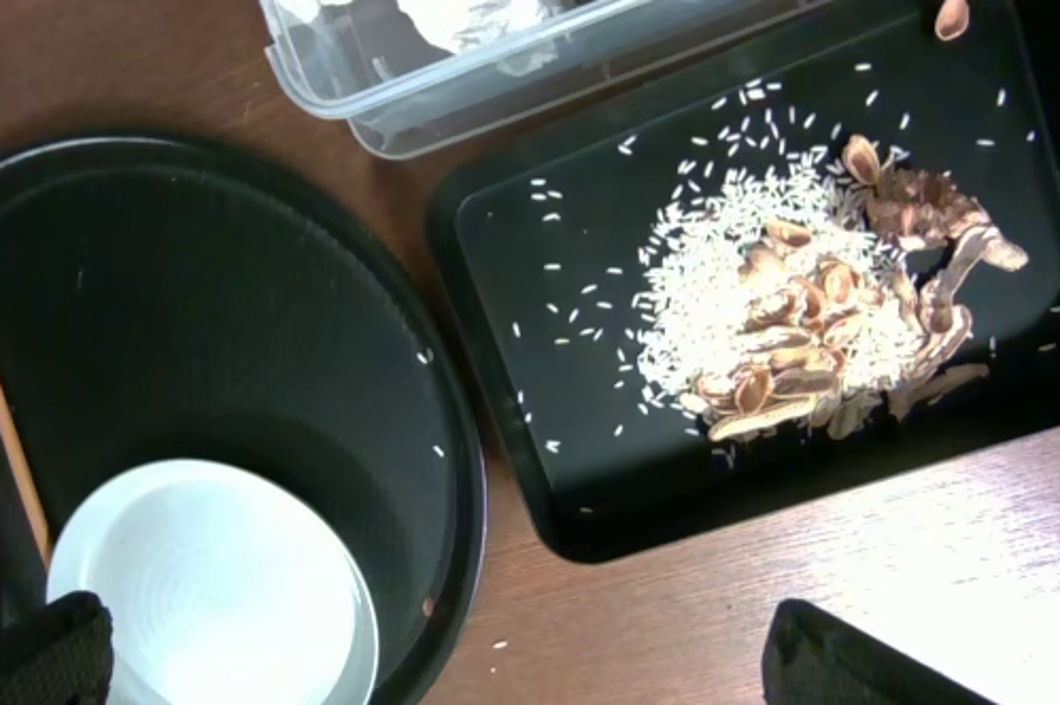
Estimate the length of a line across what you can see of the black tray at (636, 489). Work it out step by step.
Physical size ≈ 19.8 cm
Edge pixels: (737, 48), (868, 479)
Apparent size = sqrt((868 - 737)^2 + (479 - 48)^2) = 450 px
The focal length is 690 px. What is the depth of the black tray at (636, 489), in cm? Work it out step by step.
Depth = focal length * physical size / apparent size = 690 * 19.8 / 450 = 30.4 cm
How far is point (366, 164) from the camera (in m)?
0.334
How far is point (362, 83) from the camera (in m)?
0.321
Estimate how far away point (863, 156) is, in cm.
29.9
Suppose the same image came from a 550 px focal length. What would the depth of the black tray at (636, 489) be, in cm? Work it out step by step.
Depth = focal length * physical size / apparent size = 550 * 19.8 / 450 = 24.2 cm
